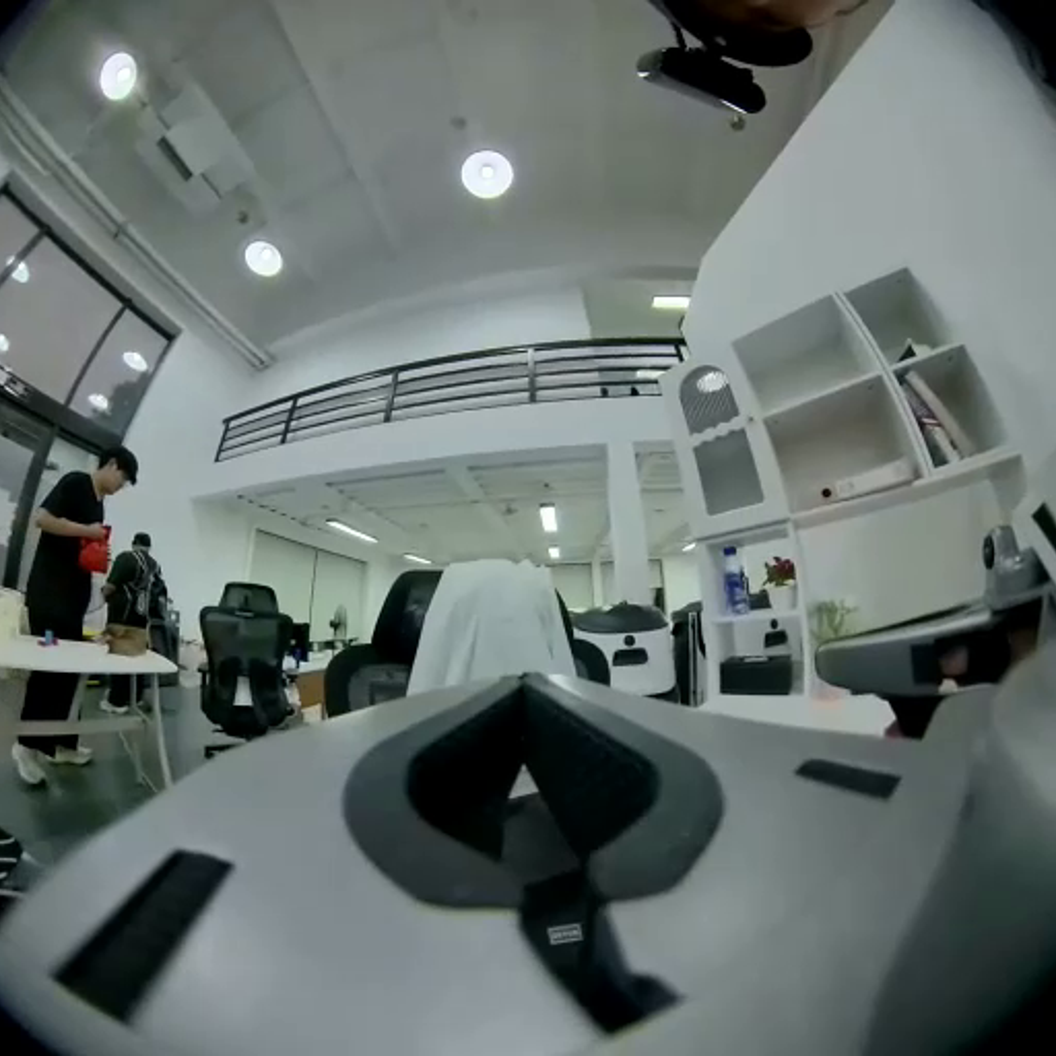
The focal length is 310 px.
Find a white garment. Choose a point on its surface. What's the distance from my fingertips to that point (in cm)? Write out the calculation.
Where the fingertips would meet: at (540, 671), depth ≈ 11.0 cm
White garment: at (491, 621), depth ≈ 49.8 cm
Forward = object depth - fingertip depth = 49.8 - 11.0 = 38.8 cm
Right of the fingertips ≈ -5.2 cm
Down from the fingertips ≈ 10.0 cm
Total distance = sqrt(forward^2 + right^2 + down^2) = sqrt(38.8^2 + (-5.2)^2 + 10.0^2) = 40.4 cm
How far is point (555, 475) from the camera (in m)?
3.718
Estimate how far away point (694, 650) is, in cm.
153.5
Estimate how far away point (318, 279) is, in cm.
318.4
